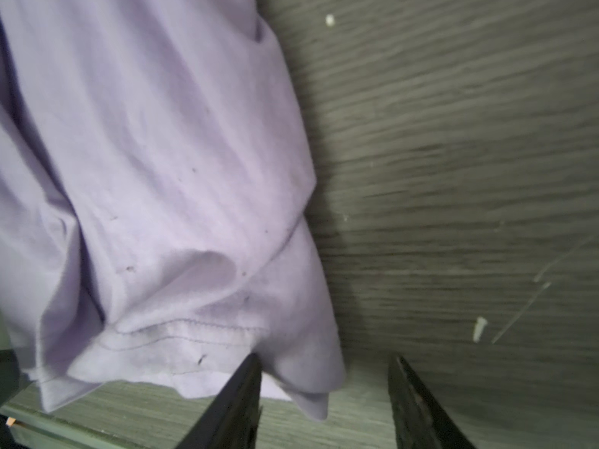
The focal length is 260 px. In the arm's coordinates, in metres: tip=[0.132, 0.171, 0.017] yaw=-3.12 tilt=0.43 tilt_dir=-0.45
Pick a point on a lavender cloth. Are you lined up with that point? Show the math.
Lavender cloth: at (144, 169)
Going straight down, the gripper lands at: (323, 367)
Error right in the picture ≈ -0.063 m
Error up in the picture ≈ 0.067 m
Picture right, in the arm's axes = (cos(yaw), sin(yaw)) = (cos(-3.12), sin(-3.12)) = (-1.000, -0.022)
Picture up, in the arm's axes = (-sin(yaw), cos(yaw)) = (0.022, -1.000)
Move = error right × picture right + error up × picture up = -0.063 × (-1.000, -0.022) + 0.067 × (0.022, -1.000) = (0.064, -0.066) m
Target = tip + move = (0.132, 0.171) + (0.064, -0.066) = (0.196, 0.105) m
Distance to move = √(0.064² + (-0.066)²) = 0.092 m
Lined up (within 0.02 m)? 0.092 ≥ 0.02, so no
